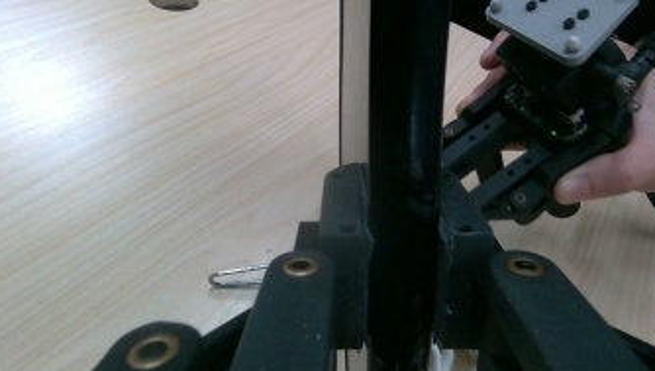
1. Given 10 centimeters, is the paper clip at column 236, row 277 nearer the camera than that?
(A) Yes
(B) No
(B) No
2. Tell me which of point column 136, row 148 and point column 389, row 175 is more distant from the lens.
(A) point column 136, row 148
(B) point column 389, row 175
(A) point column 136, row 148
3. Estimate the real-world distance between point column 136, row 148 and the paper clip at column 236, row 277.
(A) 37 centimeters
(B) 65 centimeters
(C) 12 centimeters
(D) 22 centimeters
(C) 12 centimeters
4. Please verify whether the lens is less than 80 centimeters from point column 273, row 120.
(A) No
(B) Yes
(B) Yes
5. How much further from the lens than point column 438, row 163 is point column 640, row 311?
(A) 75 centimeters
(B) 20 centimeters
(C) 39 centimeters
(B) 20 centimeters
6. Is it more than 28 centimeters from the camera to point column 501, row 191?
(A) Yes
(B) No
(B) No
